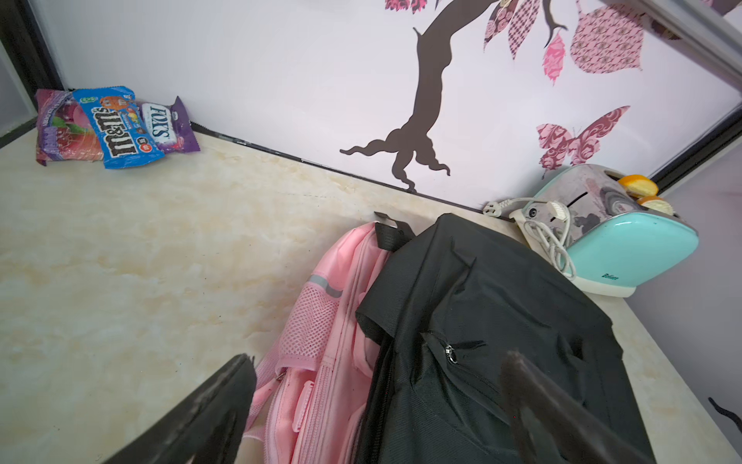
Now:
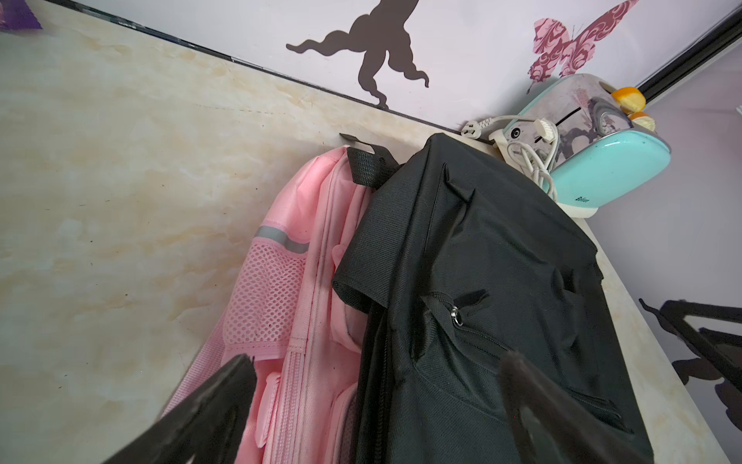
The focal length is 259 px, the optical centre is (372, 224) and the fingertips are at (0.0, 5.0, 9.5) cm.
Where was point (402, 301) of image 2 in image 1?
[406, 335]
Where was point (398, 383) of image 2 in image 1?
[396, 392]
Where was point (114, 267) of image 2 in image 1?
[215, 296]
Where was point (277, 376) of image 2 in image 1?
[311, 382]
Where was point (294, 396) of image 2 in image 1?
[322, 399]
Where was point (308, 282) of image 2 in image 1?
[339, 317]
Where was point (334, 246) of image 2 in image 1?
[360, 293]
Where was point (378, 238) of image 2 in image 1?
[390, 286]
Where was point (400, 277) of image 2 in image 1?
[406, 317]
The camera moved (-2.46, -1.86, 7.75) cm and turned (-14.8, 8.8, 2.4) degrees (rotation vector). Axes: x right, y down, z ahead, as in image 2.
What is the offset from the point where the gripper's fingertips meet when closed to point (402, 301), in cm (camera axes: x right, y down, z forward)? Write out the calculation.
Match in image 1: (406, 335)
Lens distortion: small, but non-square pixels can throw off triangulation
Estimated depth ≈ 17.2 cm
Right of the camera ≈ 2.0 cm
Down from the camera ≈ 4.8 cm
From the fingertips = (right, down, depth) − fingertips = (2.0, 4.8, 17.2) − (0.0, 5.0, 9.5) = (2.0, -0.2, 7.7) cm
Would the fingertips close on that exact spot? no
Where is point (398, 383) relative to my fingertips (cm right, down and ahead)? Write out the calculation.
Match in image 1: (396, 392)
Lens distortion: small
With the camera's turn undone = (396, 392) rotated by (14.8, -8.8, -2.4) degrees = (360, 308)
Disparity in y = 308 − 383 = -75 px
Pixels from centre = 308 − 224 = 84 px
Depth = (focal length × move down − pixels from centre × move ahead) / disparity = (259 × (-1.86) − 84 × 7.75) / (-75) = (-481.74 − 651) / (-75) = -1132.74 / (-75) = 15.1 cm
Right of the camera ≈ 1.5 cm
Down from the camera ≈ 8.7 cm
From the fingertips = (right, down, depth) − fingertips = (1.5, 8.7, 15.1) − (0.0, 5.0, 9.5) = (1.5, 3.7, 5.6) cm
Would the fingertips close on that exact spot? no
